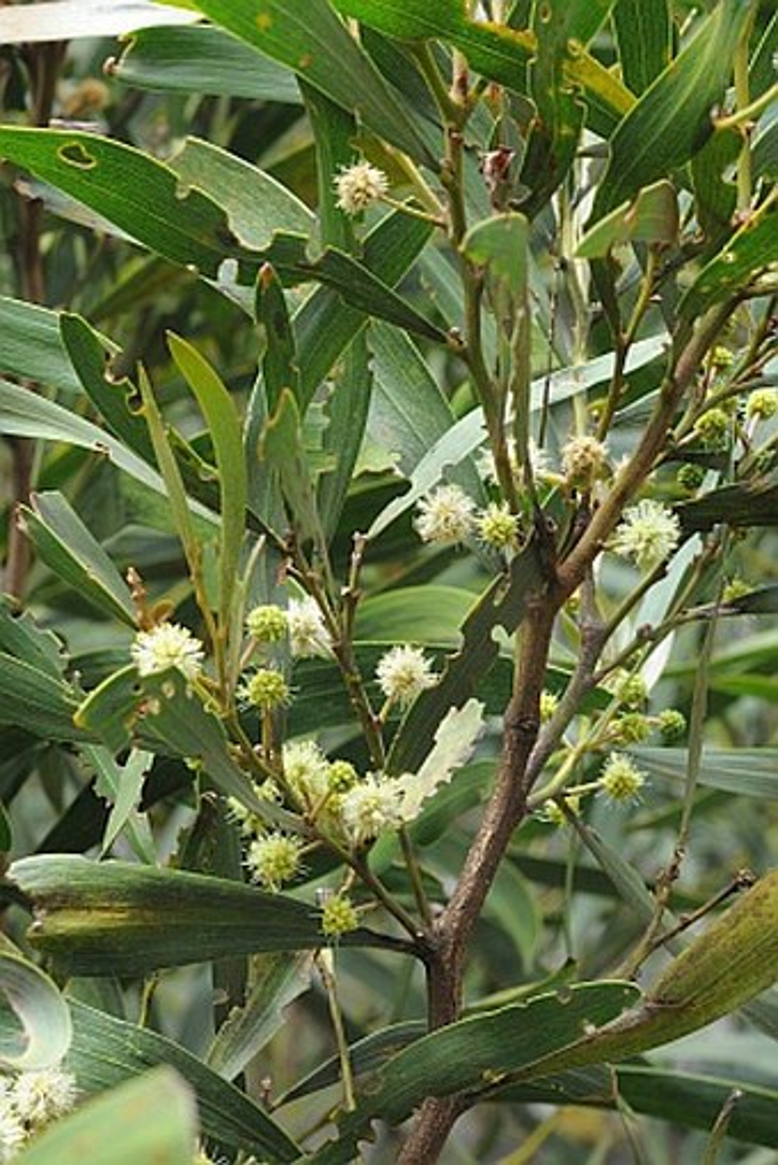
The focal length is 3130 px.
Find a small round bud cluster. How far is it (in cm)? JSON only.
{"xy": [646, 534], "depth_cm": 49.2}
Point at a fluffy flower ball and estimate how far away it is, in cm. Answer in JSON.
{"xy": [168, 651], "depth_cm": 45.5}
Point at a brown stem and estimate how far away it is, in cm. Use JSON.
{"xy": [529, 724], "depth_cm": 50.1}
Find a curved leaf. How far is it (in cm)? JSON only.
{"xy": [159, 918], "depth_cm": 48.9}
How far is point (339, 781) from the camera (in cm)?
49.2
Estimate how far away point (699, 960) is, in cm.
48.0
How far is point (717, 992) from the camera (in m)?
0.479
